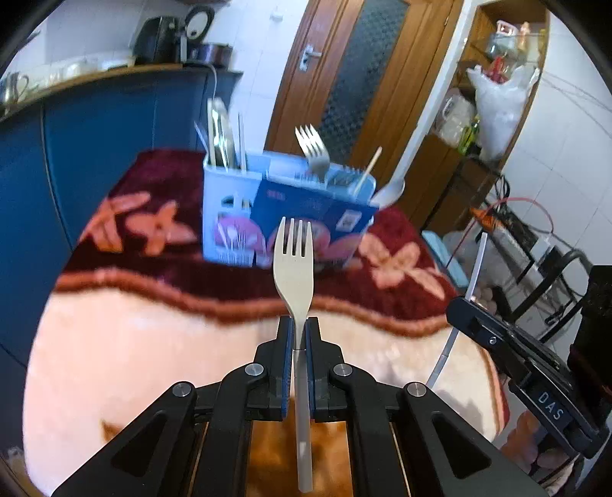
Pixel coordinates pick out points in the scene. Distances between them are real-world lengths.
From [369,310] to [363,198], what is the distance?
0.454 ft

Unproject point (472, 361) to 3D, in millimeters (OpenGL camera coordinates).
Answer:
(239, -139, -242)

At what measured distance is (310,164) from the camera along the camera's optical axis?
246 millimetres

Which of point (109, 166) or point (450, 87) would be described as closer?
point (109, 166)

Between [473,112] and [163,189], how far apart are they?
53.65 inches

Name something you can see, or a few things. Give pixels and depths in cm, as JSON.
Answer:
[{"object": "white spoon", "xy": [390, 191], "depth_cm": 26.5}, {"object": "metal fork", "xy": [314, 149], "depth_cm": 24.2}, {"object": "cloth", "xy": [153, 344], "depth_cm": 16.5}, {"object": "pale fork", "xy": [293, 260], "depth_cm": 14.0}]

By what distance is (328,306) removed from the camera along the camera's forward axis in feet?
0.82

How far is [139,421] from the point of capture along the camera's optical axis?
0.05 m

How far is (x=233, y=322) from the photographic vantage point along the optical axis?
0.20 meters

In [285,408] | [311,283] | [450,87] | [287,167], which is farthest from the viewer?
[450,87]

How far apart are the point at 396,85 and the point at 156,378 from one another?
1.59 meters

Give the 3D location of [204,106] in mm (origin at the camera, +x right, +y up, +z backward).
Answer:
(-486, 779, -927)

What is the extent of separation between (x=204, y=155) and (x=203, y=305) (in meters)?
0.37

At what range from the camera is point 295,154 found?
1408 millimetres

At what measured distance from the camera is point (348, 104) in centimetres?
116.3

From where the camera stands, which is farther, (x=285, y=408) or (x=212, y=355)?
(x=212, y=355)

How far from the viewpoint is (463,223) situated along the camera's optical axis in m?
0.67

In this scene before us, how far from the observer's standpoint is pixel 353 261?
34.7 cm
